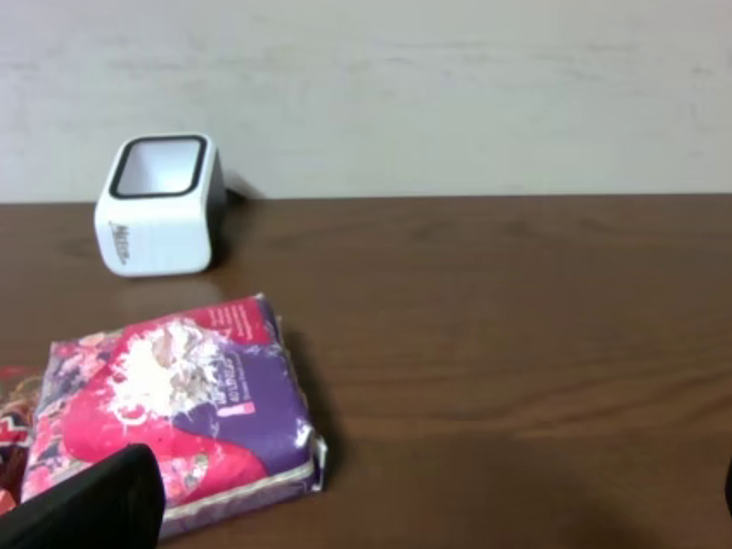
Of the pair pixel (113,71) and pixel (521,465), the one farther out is pixel (113,71).
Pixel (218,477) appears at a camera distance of 250 millimetres.
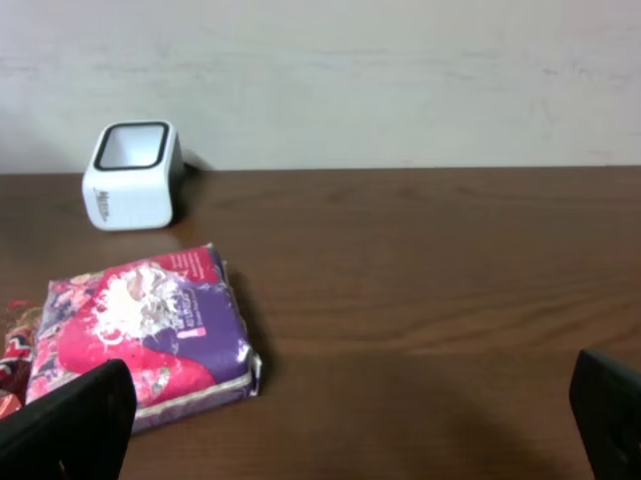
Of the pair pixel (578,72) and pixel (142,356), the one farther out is pixel (578,72).
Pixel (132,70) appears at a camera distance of 557 millimetres.
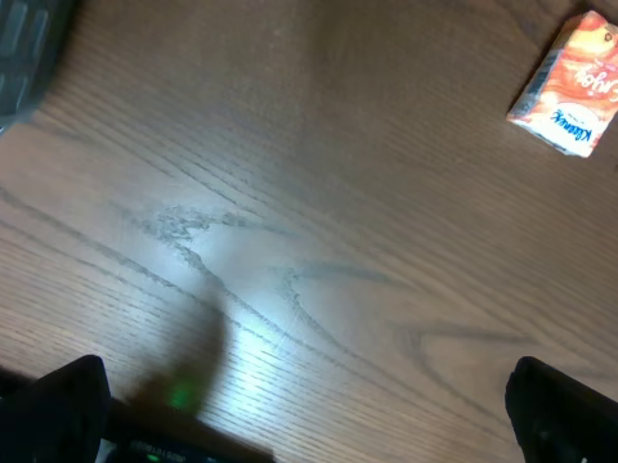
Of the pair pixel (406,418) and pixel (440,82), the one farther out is pixel (406,418).
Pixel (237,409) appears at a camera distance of 351 millimetres.
